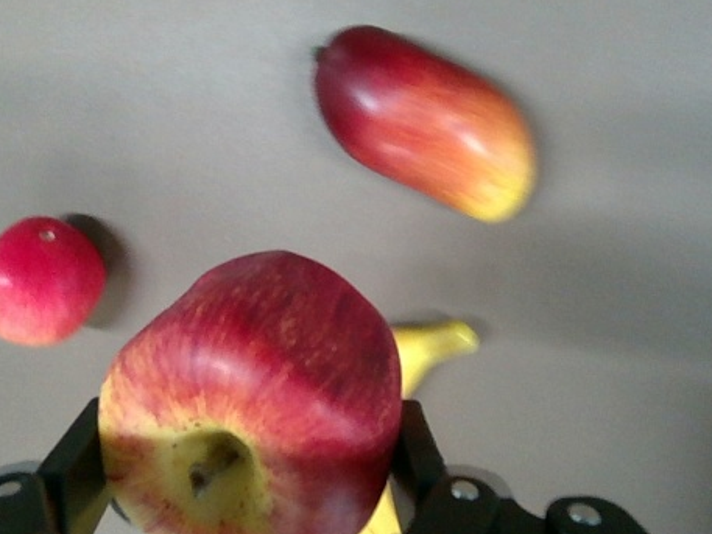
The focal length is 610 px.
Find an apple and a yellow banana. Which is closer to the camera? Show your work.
Apple: at (250, 407), depth ≈ 11.5 cm
Yellow banana: at (427, 344), depth ≈ 32.5 cm
Comparison: 11.5 < 32.5
Closer: apple
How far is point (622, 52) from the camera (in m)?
0.292
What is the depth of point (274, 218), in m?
0.364
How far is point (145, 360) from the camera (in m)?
0.125
